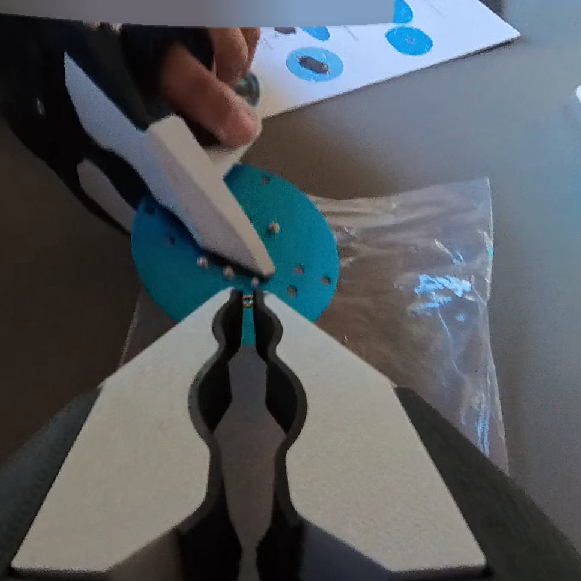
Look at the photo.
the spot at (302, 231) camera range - 0.20 metres
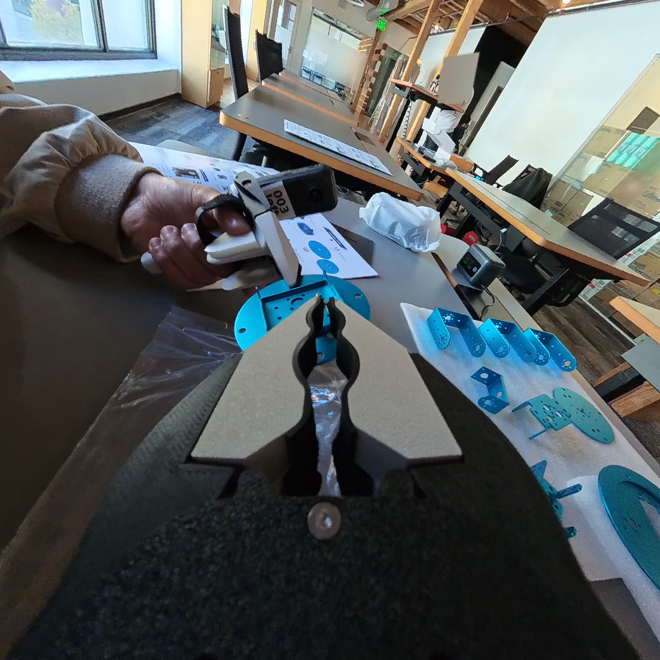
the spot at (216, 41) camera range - 3.77 metres
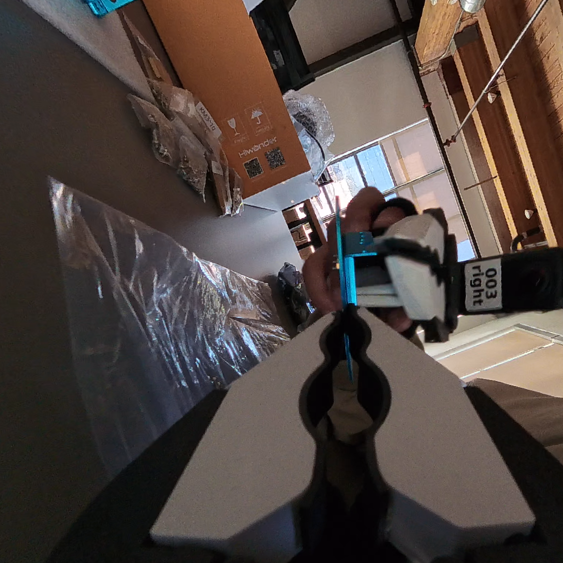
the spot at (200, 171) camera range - 0.35 metres
